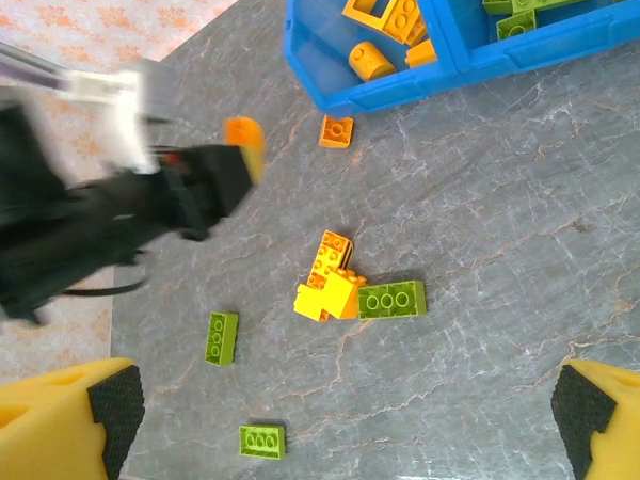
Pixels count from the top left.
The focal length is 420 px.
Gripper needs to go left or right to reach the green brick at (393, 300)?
right

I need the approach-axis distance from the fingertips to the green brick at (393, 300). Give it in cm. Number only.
25.1

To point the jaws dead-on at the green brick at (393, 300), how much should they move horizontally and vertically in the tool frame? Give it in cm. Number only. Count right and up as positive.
(4.4, -16.6)

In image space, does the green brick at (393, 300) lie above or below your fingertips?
above

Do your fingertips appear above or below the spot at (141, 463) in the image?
above

